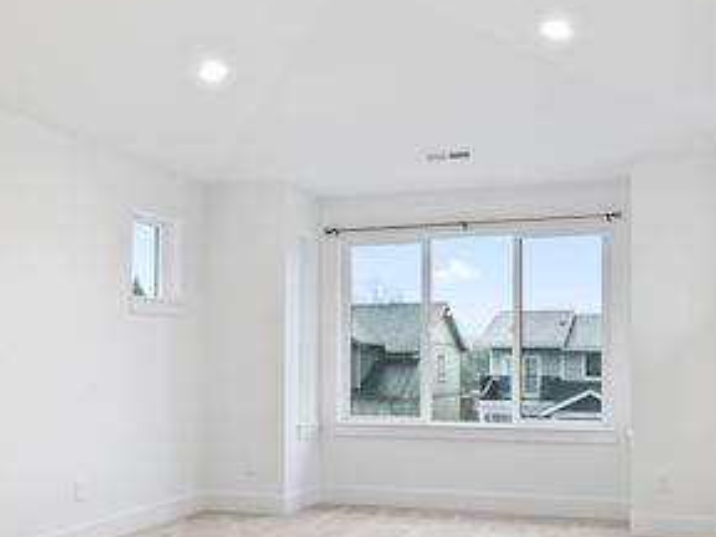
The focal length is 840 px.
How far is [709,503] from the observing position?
4910 millimetres

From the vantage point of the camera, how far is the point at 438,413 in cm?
622

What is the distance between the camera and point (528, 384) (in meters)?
6.04

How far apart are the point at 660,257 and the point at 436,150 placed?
154cm

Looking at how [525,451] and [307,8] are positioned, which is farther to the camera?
[525,451]

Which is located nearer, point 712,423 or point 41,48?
point 41,48

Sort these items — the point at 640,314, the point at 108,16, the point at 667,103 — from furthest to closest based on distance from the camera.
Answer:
the point at 640,314 > the point at 667,103 > the point at 108,16

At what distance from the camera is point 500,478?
5.83 m

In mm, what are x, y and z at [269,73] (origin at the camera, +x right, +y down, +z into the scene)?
(-426, -934, 4219)

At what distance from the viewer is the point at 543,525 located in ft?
17.4

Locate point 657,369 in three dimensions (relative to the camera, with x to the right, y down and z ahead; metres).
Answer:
(1.87, 0.63, 5.13)

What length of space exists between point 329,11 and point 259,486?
11.3 feet

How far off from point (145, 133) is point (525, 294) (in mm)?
2882

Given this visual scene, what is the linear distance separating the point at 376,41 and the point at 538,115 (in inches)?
45.9

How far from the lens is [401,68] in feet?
13.3

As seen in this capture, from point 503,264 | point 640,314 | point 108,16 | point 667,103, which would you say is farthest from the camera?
point 503,264

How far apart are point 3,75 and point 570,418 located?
4.17 m

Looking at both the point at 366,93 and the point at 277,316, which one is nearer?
the point at 366,93

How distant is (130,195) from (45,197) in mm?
757

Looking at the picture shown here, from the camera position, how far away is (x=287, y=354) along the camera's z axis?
5.88m

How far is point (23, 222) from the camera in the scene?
4.48m

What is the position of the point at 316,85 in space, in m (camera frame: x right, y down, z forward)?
(-0.20, -0.90, 4.34)

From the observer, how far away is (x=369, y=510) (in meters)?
5.86
